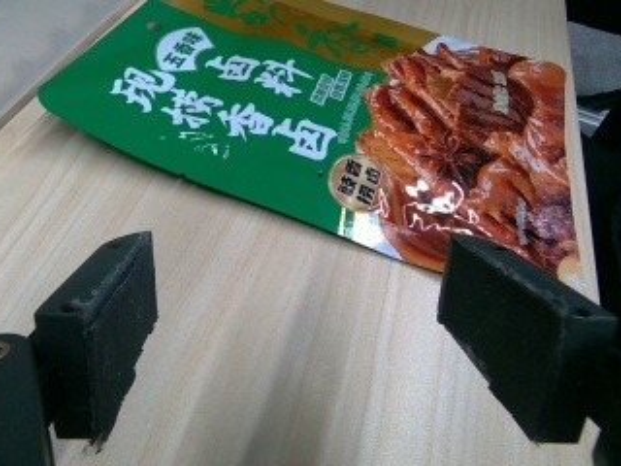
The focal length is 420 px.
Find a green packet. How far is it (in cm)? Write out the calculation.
Pixel: (371, 125)
Edge pixels: (82, 56), (570, 187)
Apparent size = √((570 − 82)² + (187 − 56)²) = 505 px
True size ≈ 23.1 cm
Distance from the camera = focal length × true size / apparent size = 420 × 23.1 / 505 = 19.2 cm
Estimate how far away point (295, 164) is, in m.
0.17
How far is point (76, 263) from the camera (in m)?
0.15
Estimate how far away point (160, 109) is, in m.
0.19
